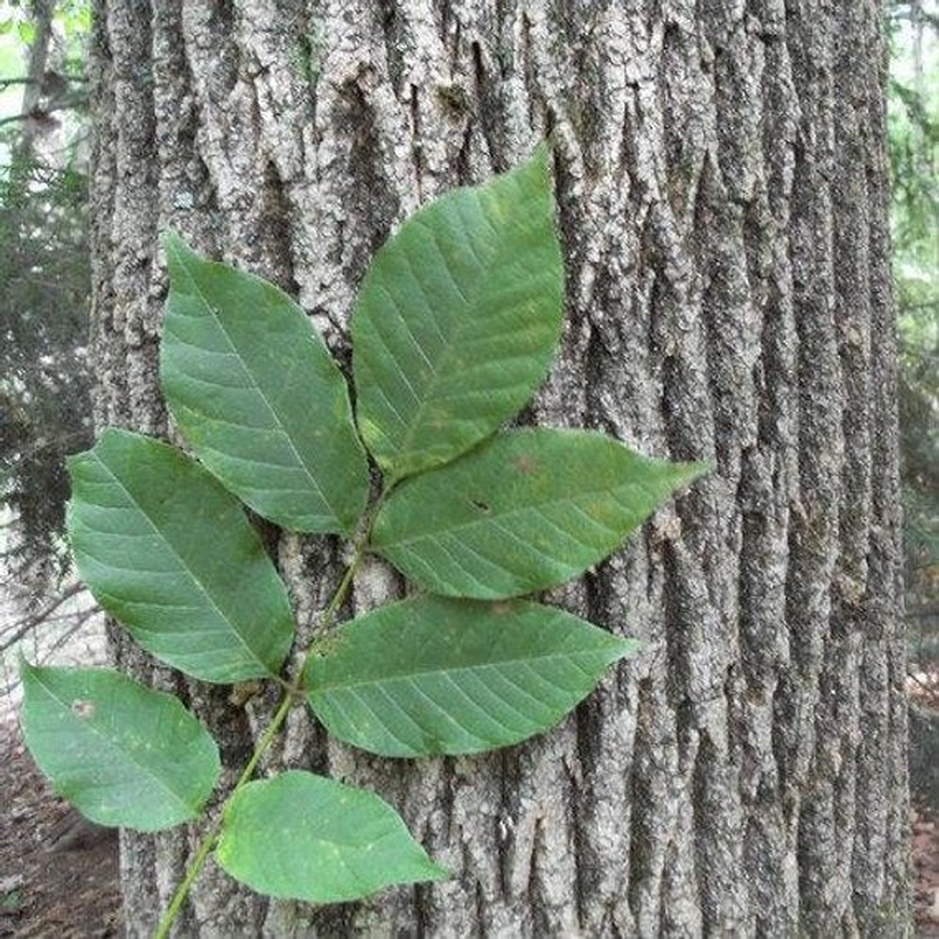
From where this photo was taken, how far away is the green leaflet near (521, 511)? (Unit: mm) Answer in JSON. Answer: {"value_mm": 528}
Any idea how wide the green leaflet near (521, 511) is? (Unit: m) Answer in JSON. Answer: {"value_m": 0.057}
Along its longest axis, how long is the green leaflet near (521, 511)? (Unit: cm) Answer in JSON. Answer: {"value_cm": 12.3}
